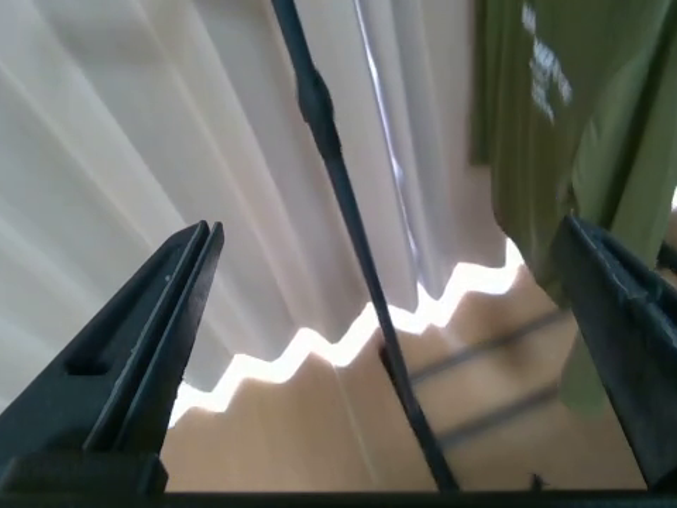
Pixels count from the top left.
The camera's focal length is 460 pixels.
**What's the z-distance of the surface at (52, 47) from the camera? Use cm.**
52.1cm

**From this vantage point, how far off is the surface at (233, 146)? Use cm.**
66.9cm

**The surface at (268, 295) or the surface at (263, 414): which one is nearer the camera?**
the surface at (268, 295)

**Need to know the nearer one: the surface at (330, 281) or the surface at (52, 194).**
the surface at (52, 194)

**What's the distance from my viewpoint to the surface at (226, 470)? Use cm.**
103.3cm

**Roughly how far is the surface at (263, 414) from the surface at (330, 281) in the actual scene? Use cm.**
39.9cm

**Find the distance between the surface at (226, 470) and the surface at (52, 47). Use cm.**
88.6cm

